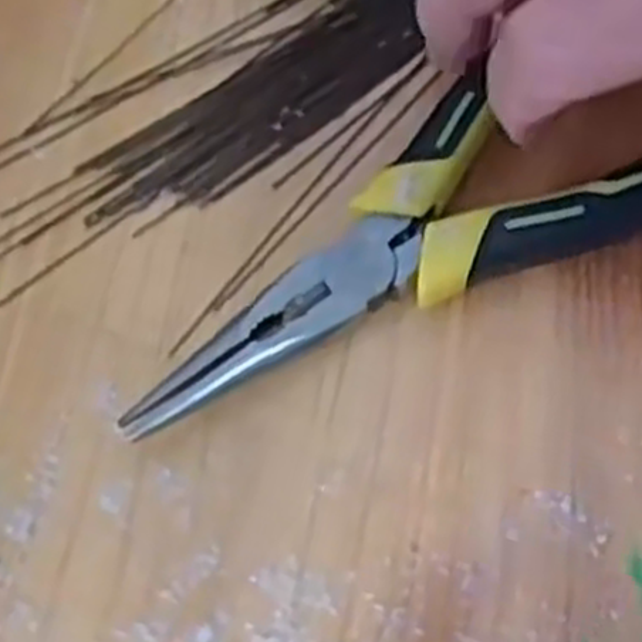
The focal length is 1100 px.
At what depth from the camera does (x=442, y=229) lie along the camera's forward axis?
240mm

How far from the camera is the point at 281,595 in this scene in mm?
230

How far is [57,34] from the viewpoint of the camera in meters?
0.285

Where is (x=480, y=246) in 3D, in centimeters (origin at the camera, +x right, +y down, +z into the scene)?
(3.5, -1.6, 24.1)

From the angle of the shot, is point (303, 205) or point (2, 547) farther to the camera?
point (303, 205)

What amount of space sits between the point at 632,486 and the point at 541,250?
54 millimetres

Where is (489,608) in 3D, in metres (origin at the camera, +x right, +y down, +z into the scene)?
(0.034, 0.057, 0.226)

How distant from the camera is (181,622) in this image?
229 millimetres

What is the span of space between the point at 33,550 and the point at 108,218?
7.8cm

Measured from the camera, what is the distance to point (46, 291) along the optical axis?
260 millimetres

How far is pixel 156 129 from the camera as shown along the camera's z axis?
0.893ft

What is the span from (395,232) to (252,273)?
1.42 inches

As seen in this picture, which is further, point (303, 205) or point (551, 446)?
point (303, 205)

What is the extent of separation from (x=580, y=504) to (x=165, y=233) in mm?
113

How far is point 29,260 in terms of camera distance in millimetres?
263

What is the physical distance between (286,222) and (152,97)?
4.9 cm

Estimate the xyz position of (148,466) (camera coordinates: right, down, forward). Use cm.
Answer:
(-3.7, 3.1, 24.2)

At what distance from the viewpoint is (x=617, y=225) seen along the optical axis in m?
0.244

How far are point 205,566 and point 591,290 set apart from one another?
0.340 feet

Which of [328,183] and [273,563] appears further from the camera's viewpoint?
[328,183]

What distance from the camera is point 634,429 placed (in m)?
0.237
